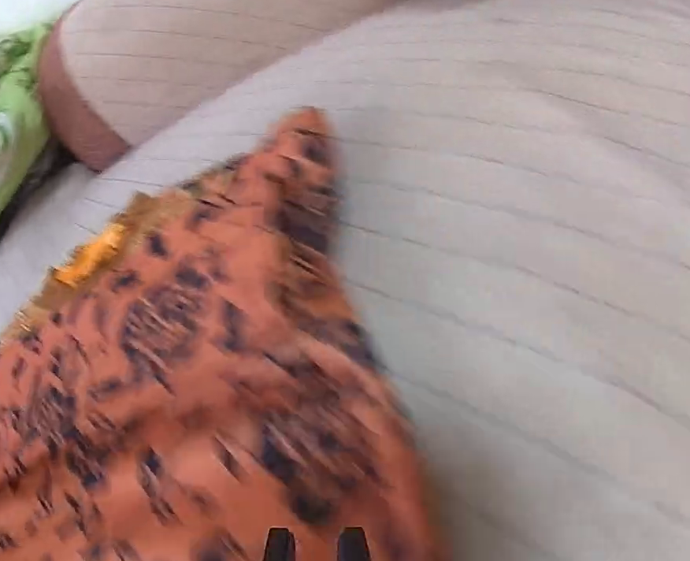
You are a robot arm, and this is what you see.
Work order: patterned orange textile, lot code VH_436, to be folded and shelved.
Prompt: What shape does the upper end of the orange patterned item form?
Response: It narrows to a pointed corner.

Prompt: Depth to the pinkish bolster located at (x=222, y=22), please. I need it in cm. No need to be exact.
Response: 51

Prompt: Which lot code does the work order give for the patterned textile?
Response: The lot code is VH_436.

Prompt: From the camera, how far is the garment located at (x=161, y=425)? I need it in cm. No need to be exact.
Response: 22

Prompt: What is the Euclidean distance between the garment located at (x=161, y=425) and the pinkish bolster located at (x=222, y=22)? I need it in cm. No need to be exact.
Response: 48

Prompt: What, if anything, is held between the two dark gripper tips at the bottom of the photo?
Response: Nothing appears to be held between the tips, which are apart.

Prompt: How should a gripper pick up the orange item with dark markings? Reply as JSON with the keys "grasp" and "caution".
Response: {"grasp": "pinch a raised fold or the corner gently", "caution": "avoid catching the striped surface underneath"}

